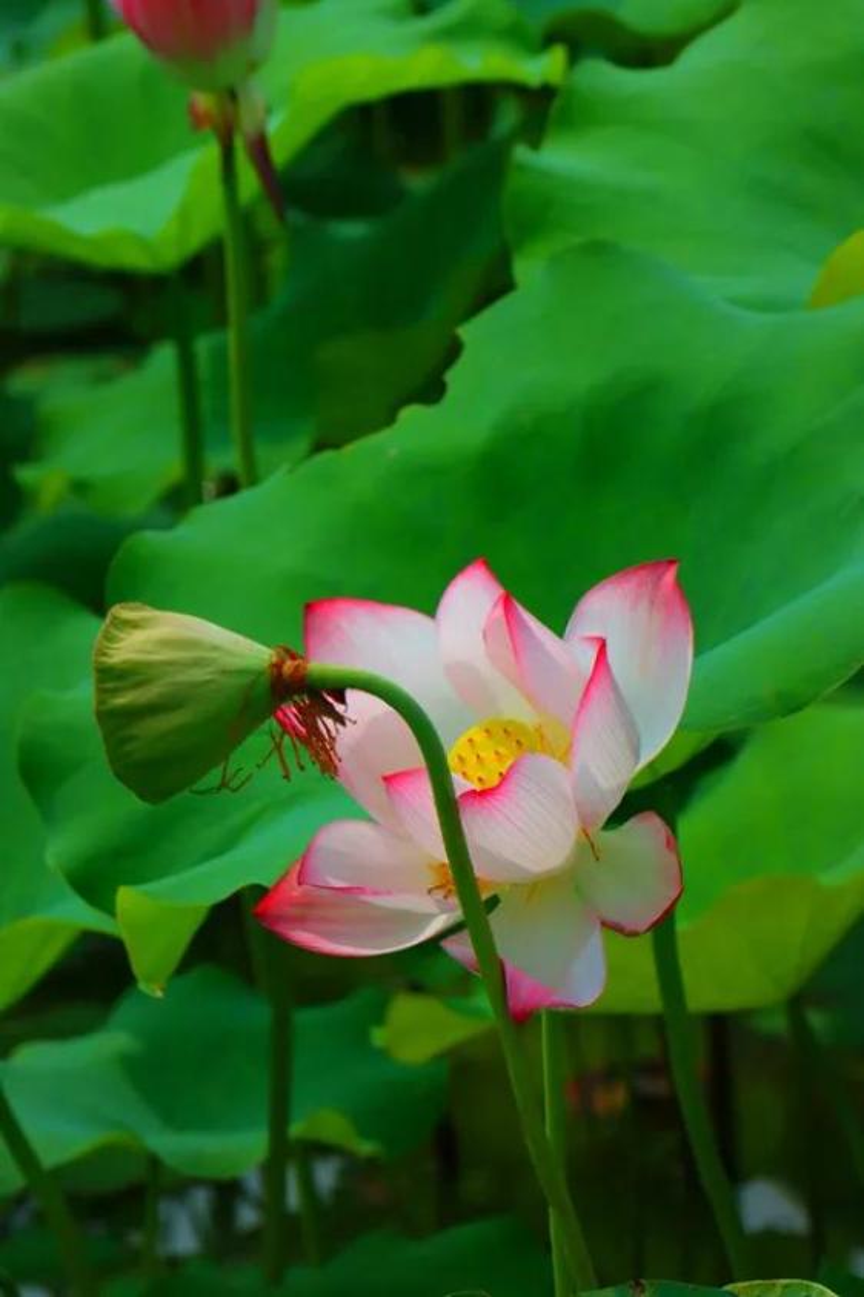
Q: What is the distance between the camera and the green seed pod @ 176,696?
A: approx. 1.48 meters
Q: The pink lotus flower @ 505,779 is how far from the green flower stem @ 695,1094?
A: approx. 0.35 meters
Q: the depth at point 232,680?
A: approx. 1.48 meters
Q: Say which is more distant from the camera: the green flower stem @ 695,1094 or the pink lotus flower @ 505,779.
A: the green flower stem
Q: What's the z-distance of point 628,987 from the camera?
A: approx. 2.16 meters
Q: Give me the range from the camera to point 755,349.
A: approx. 2.01 meters
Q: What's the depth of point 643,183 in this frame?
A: approx. 2.42 meters
